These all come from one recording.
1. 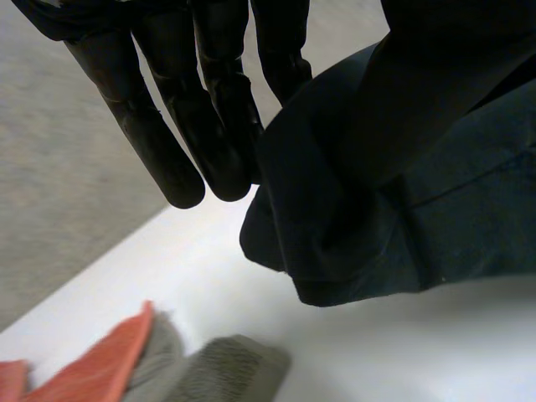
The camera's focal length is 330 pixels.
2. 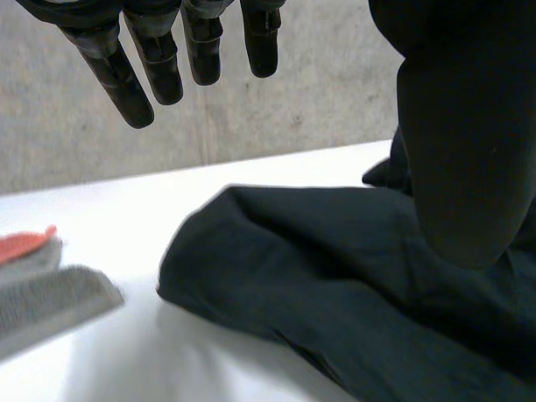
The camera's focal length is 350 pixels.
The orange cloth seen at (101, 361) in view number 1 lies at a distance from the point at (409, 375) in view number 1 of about two hundred fifty-six millimetres.
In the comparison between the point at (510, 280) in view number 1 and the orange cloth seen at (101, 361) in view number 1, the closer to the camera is the point at (510, 280) in view number 1.
